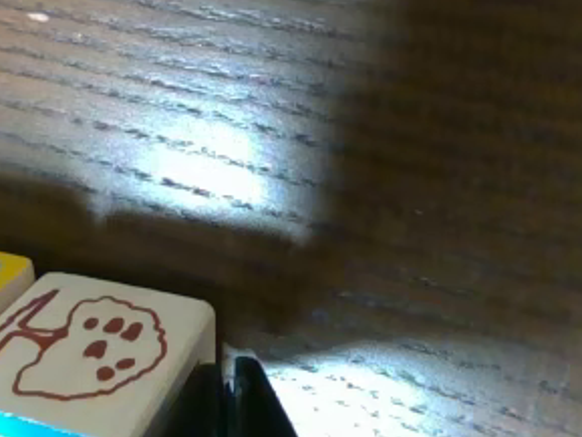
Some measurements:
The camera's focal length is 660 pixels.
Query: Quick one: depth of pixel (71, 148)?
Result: Around 97 mm.
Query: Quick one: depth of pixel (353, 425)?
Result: Around 105 mm.
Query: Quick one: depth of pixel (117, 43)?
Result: Around 89 mm.
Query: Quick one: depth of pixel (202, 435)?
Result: Around 71 mm.
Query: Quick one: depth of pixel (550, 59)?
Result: Around 80 mm.
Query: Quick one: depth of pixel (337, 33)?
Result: Around 84 mm.
